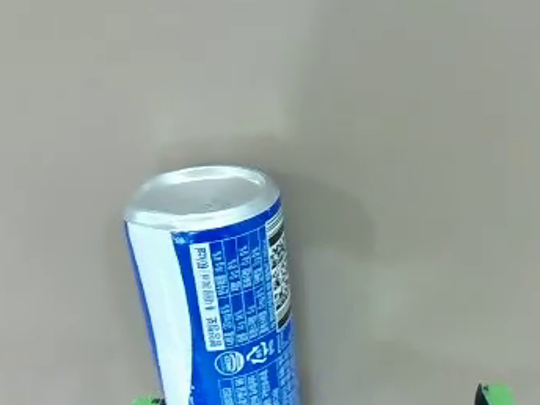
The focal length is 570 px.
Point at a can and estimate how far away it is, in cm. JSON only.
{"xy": [203, 226], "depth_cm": 15.5}
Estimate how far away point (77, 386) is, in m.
0.23
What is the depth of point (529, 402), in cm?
22.2
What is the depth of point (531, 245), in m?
0.19
